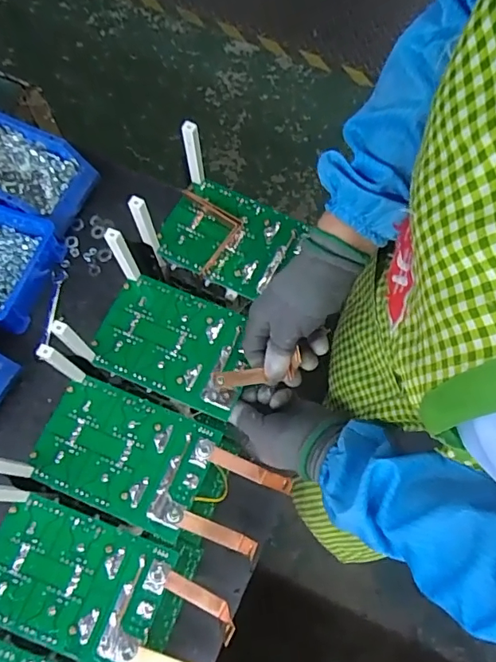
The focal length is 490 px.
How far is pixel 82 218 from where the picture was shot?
71.8 centimetres

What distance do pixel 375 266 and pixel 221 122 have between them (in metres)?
1.354

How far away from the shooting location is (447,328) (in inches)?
9.54

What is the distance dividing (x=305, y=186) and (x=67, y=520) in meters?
1.324

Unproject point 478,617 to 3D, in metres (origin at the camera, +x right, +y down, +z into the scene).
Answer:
(0.152, 0.189, 0.311)

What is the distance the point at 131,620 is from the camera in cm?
42.7

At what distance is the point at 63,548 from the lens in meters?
0.447

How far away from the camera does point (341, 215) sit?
41.6 cm

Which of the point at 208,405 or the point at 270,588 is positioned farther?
the point at 270,588

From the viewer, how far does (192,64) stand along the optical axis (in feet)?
5.633

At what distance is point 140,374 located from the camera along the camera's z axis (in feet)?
1.654

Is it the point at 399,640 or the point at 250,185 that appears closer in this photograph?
the point at 399,640

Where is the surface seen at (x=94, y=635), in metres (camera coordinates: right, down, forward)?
(-0.135, 0.268, 0.421)

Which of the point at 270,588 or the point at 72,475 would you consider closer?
the point at 72,475

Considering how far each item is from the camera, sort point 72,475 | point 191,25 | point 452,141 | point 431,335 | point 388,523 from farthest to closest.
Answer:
point 191,25 → point 72,475 → point 388,523 → point 431,335 → point 452,141

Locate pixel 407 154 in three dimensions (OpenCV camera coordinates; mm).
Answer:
(122, -135, 384)

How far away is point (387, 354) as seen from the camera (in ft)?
1.452

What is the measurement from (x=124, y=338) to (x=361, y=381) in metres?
0.248

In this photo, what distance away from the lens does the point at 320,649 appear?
3.523ft

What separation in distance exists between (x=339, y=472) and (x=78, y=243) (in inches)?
19.56

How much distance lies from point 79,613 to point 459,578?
0.323 m

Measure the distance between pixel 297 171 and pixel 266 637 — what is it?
4.277 ft

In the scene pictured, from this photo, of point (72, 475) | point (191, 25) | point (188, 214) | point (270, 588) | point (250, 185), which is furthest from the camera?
point (191, 25)
